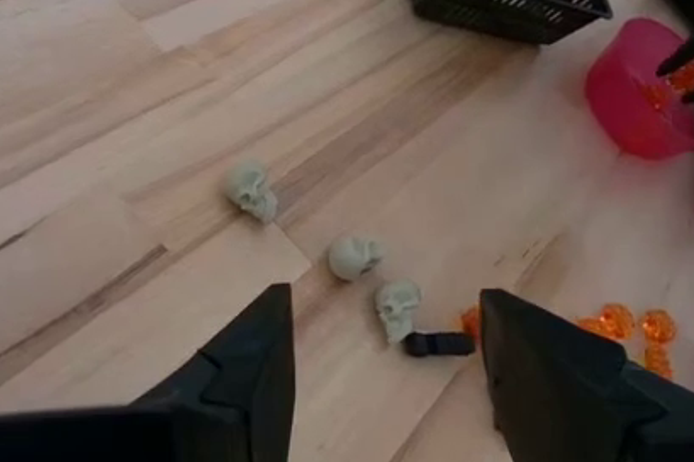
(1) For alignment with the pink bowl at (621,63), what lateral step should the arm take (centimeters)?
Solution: right by 18.5
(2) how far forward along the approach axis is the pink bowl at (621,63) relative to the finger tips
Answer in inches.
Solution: 13.2
